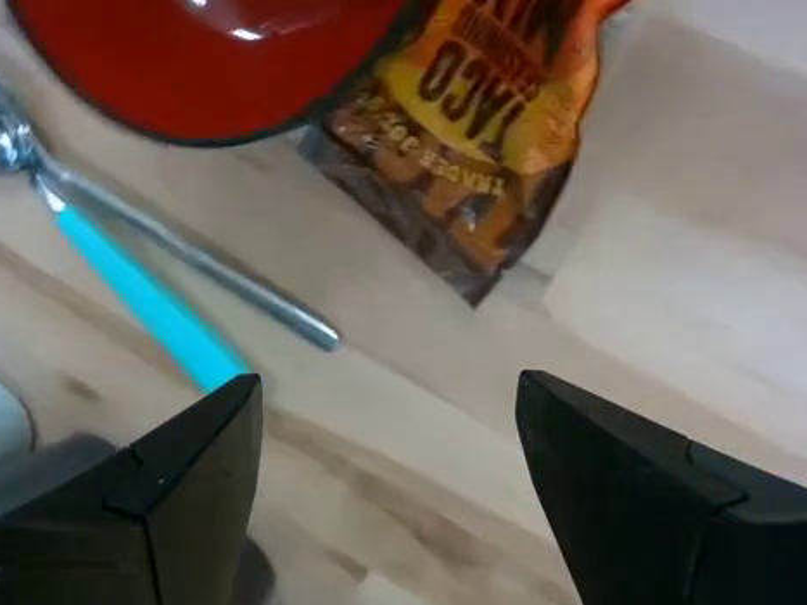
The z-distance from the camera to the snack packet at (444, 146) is 6.6 inches.
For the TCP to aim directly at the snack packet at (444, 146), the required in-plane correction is 0.8 inches to the right and 1.6 inches up.
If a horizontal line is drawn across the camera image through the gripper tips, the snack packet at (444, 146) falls above it.
